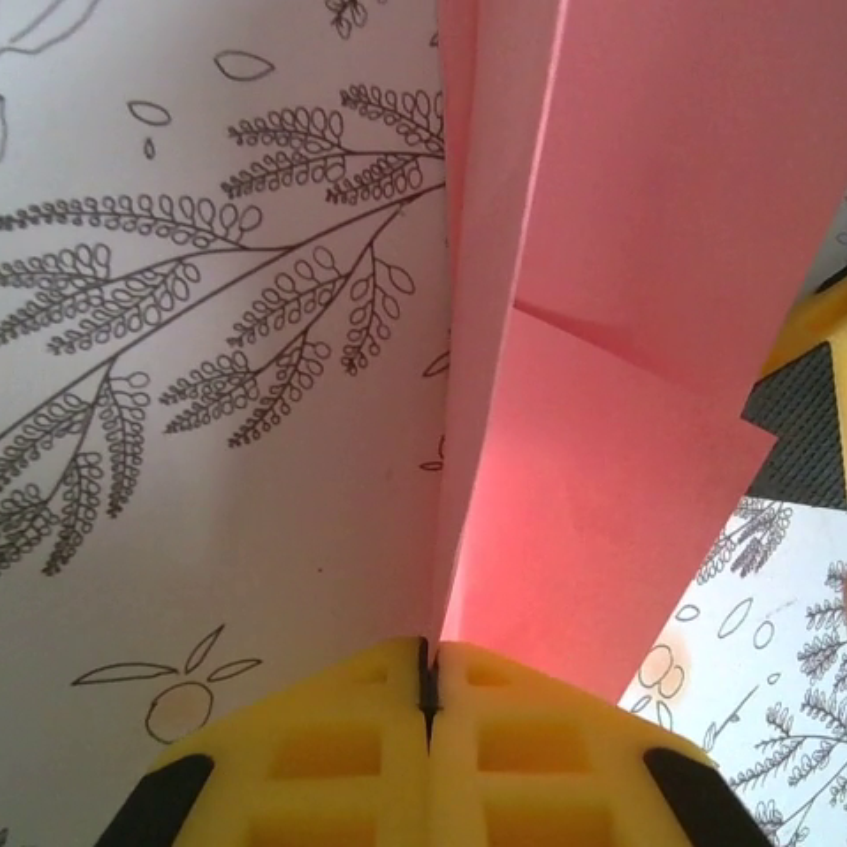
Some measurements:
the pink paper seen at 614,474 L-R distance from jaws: Right 28 mm
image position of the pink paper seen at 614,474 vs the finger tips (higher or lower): Higher
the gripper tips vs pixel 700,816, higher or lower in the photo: Higher
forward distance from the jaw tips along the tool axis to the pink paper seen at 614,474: 21 mm
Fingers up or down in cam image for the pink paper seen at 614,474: Up
